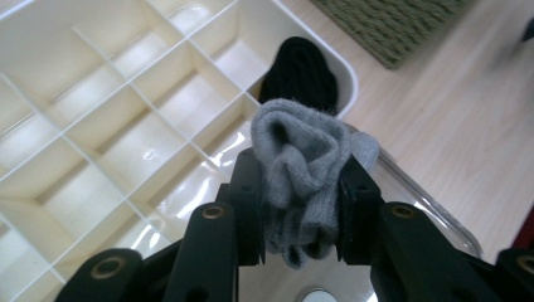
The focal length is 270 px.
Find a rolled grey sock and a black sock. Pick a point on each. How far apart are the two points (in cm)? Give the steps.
Rolled grey sock: at (302, 170), depth ≈ 8.5 cm
Black sock: at (301, 72), depth ≈ 18.7 cm
Offset in the image plane ≈ 6.1 cm
Depth offset = 18.7 − 8.5 = 10.2 cm
Straight-line distance = √(offset in the image plane² + depth offset²) = √(6.1² + 10.2²) = 11.9 cm
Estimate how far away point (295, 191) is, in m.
0.09
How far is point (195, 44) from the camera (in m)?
0.22
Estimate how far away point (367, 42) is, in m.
0.29
